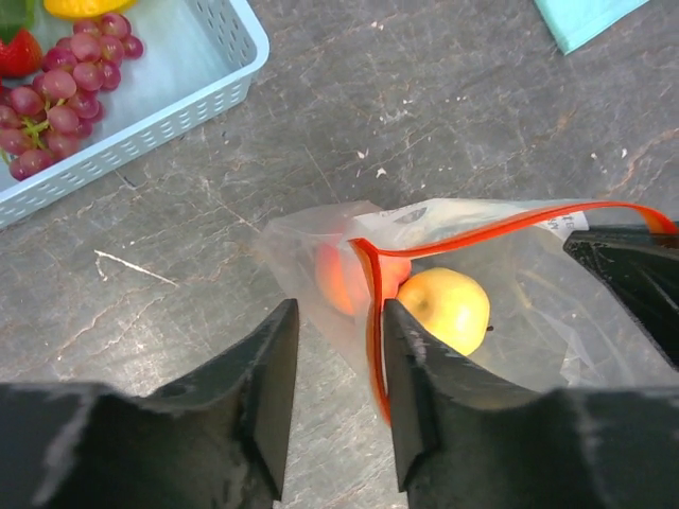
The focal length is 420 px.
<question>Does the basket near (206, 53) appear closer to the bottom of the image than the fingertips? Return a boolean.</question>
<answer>false</answer>
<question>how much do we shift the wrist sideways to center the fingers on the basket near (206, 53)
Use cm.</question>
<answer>11.4 centimeters left</answer>
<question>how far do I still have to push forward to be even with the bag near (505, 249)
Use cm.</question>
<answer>~20.1 centimeters</answer>
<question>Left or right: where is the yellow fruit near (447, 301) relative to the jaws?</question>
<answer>right</answer>
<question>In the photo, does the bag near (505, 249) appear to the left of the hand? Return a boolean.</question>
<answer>false</answer>
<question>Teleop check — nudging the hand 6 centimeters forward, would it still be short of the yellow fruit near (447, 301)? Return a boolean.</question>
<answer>true</answer>
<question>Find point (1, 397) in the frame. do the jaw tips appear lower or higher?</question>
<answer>higher</answer>
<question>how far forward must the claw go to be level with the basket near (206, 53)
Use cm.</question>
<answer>~27.3 centimeters</answer>
